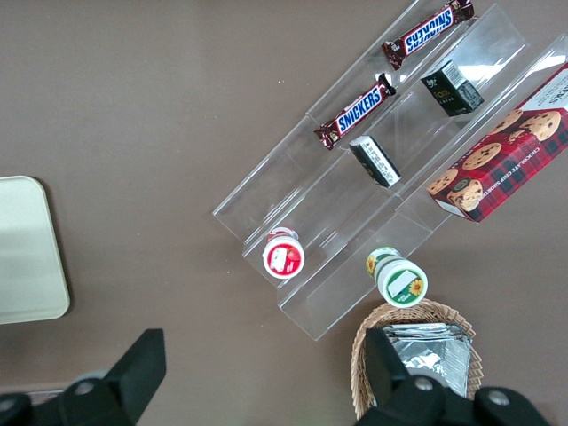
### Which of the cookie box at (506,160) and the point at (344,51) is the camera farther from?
The point at (344,51).

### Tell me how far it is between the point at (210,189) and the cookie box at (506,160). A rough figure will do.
Roughly 43 cm.

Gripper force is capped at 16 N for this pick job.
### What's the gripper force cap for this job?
16 N

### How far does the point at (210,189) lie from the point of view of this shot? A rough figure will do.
Roughly 60 cm.

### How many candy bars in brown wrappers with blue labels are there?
Two

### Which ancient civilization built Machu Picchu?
The Inca

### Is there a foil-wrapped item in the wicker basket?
Yes, there is.

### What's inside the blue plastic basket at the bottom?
The basket is tan wicker, not blue plastic; it holds a silver foil package.

